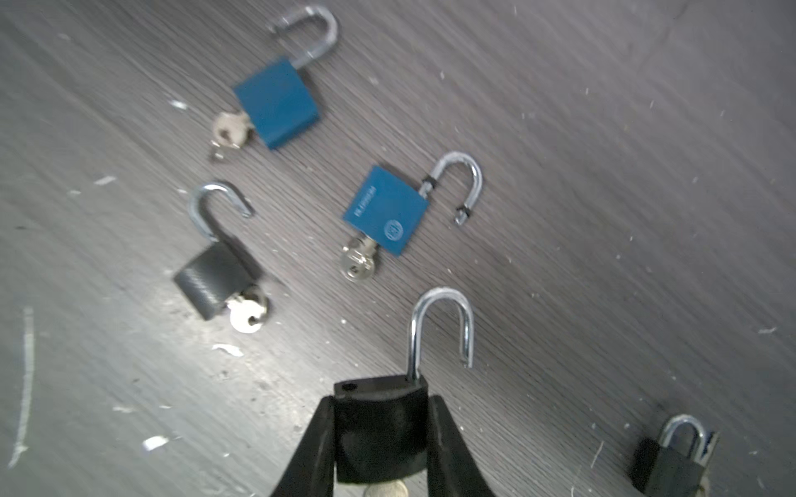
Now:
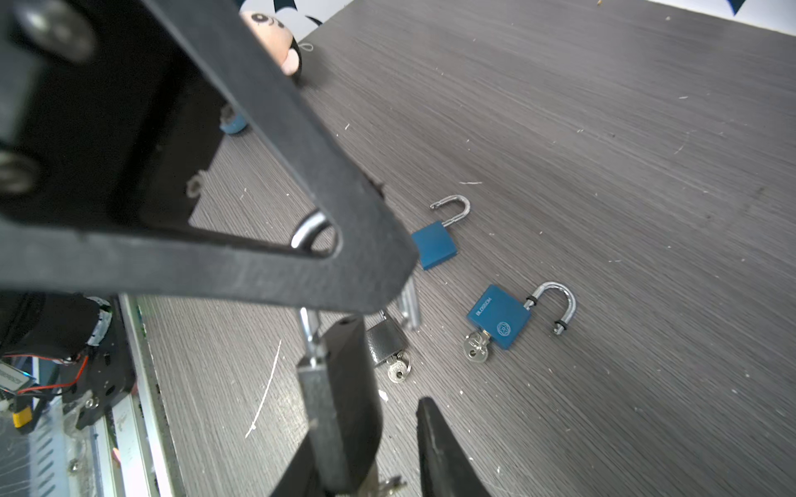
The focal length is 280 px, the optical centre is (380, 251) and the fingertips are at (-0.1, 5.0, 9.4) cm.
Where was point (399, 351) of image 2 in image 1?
[247, 287]
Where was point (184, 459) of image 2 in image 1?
out of view
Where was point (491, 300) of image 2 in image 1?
[375, 191]
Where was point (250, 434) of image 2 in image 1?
[19, 460]
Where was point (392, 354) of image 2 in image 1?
[236, 294]
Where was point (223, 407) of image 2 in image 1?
out of view
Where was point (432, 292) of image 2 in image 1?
[289, 186]
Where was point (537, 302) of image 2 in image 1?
[436, 184]
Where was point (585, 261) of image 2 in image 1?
[495, 119]
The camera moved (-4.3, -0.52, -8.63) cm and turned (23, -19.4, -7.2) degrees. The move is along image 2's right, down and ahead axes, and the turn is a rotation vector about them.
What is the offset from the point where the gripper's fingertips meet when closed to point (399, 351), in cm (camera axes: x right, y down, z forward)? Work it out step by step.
Match in image 1: (247, 287)
Lens distortion: small
Corrected for the turn = (247, 287) rotated by (-23, 19.4, 7.2) degrees = (331, 392)
Shift in x = 331 - 399 = -68 px
Pixels from centre = 331 - 380 = -49 px
Depth = (focal length · move right - pixels from centre · move ahead) / shift = (280 · (-4.3) - (-49) · (-8.63)) / (-68) = (-1204 - 422.87) / (-68) = -1626.87 / (-68) = 23.9 cm
Right of the camera ≈ 1.7 cm
Down from the camera ≈ 8.0 cm
From the fingertips = (right, down, depth) - fingertips = (1.7, 8.0, 23.9) - (-0.1, 5.0, 9.4) = (1.8, 3.0, 14.5) cm
Would closing now pinch that exact spot? no
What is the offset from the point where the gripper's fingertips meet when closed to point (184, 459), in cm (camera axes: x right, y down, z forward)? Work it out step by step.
Match in image 1: out of view, so can't triangulate
Depth by eye ≈ 25.0 cm
Right of the camera ≈ -17.5 cm
Down from the camera ≈ 17.5 cm
From the fingertips = (right, down, depth) - fingertips = (-17.5, 17.5, 25.0) - (-0.1, 5.0, 9.4) = (-17.4, 12.5, 15.6) cm
Would closing now pinch that exact spot? no
